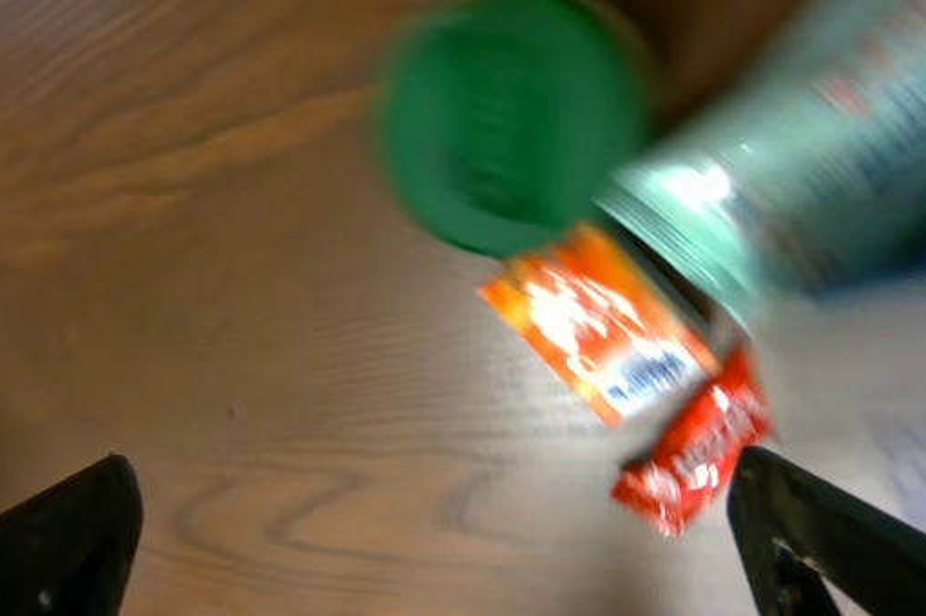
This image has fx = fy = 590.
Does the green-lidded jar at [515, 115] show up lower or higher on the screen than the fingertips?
Higher.
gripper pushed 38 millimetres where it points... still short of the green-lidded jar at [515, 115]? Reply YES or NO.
YES.
